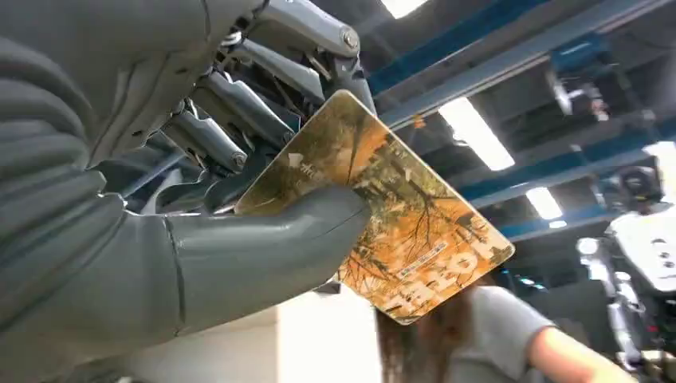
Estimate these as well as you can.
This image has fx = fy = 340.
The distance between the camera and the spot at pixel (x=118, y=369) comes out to 92 centimetres.
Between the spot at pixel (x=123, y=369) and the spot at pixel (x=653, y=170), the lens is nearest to the spot at pixel (x=123, y=369).
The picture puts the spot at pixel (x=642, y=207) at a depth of 145 centimetres.
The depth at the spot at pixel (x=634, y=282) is 137 centimetres.
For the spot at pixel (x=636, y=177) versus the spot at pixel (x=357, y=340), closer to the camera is the spot at pixel (x=357, y=340).
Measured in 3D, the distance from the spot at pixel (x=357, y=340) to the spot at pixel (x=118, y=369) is 78 centimetres.
